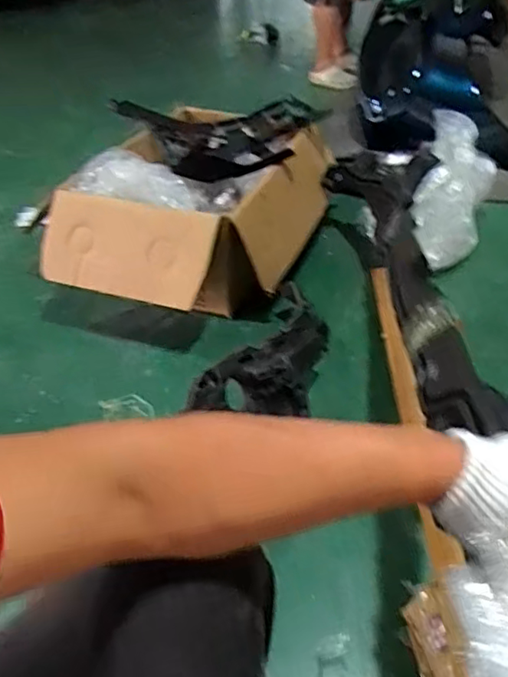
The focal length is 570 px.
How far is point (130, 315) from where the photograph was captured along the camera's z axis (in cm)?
148.5

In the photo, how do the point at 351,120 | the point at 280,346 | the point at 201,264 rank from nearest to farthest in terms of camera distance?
the point at 280,346, the point at 201,264, the point at 351,120

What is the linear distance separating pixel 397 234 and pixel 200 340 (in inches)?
20.70

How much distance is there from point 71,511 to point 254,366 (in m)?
0.74

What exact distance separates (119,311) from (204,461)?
1157 mm

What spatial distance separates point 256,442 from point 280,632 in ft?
1.89

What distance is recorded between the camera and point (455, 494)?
1.348 ft

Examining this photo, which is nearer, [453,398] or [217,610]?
[217,610]

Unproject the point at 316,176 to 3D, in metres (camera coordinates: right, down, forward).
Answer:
(0.190, -0.494, 1.748)

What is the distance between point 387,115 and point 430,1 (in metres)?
0.59

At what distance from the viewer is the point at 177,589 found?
0.40m

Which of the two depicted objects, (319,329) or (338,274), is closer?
(319,329)

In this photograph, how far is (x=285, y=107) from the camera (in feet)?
5.88

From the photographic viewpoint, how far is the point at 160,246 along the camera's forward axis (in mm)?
1323

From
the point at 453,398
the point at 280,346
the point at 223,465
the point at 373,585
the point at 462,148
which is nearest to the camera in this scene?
the point at 223,465

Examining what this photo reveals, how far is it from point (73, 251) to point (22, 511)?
1185 mm

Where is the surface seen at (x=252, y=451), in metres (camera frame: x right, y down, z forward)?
(-0.001, 0.080, 0.406)

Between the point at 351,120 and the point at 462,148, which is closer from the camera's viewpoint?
the point at 462,148

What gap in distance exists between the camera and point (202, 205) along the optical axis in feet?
4.92

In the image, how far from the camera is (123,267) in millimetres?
1361

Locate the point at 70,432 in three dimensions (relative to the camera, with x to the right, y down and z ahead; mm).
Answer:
(-118, 61, 372)

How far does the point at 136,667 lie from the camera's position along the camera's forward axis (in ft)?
1.29

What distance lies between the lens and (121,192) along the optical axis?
1.46 m
